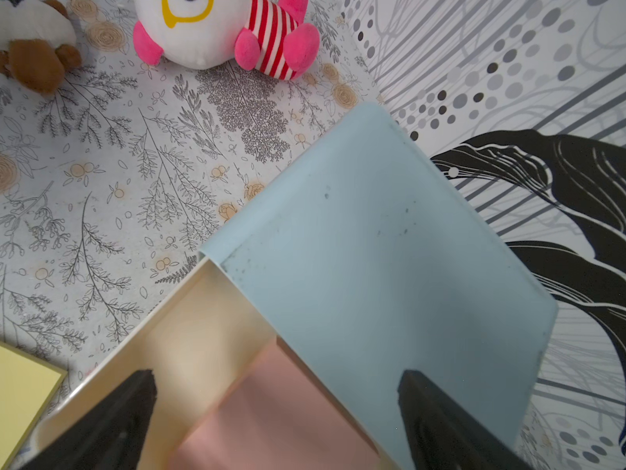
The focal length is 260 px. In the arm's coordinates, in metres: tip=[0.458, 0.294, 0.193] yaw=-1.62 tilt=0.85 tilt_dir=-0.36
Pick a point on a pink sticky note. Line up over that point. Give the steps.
Pink sticky note: pixel (274, 426)
Going straight down, the gripper lands at: (246, 367)
Offset right in the picture: about 0.015 m
Offset up in the picture: about -0.026 m
Picture right, in the arm's axes = (cos(yaw), sin(yaw)) = (cos(-1.62), sin(-1.62)) = (-0.049, -0.999)
Picture up, in the arm's axes = (-sin(yaw), cos(yaw)) = (0.999, -0.049)
Move = offset right * picture right + offset up * picture up = 0.015 * (-0.049, -0.999) + (-0.026) * (0.999, -0.049) = (-0.027, -0.014) m
Goal = tip + move = (0.458, 0.294) + (-0.027, -0.014) = (0.431, 0.280) m
Length of the move = sqrt((-0.027)^2 + (-0.014)^2) = 0.030 m
Lined up already (within 0.02 m)? 0.030 >= 0.02, so no
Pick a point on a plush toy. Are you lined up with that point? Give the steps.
Plush toy: pixel (198, 33)
Going straight down, the gripper lands at: (246, 367)
Offset right in the picture: about -0.051 m
Offset up in the picture: about 0.278 m
Picture right, in the arm's axes = (cos(yaw), sin(yaw)) = (cos(-1.62), sin(-1.62)) = (-0.049, -0.999)
Picture up, in the arm's axes = (-sin(yaw), cos(yaw)) = (0.999, -0.049)
Move = offset right * picture right + offset up * picture up = -0.051 * (-0.049, -0.999) + 0.278 * (0.999, -0.049) = (0.280, 0.037) m
Goal = tip + move = (0.458, 0.294) + (0.280, 0.037) = (0.738, 0.331) m
Length of the move = sqrt(0.280^2 + 0.037^2) = 0.282 m
Lined up (within 0.02 m)? 0.282 >= 0.02, so no
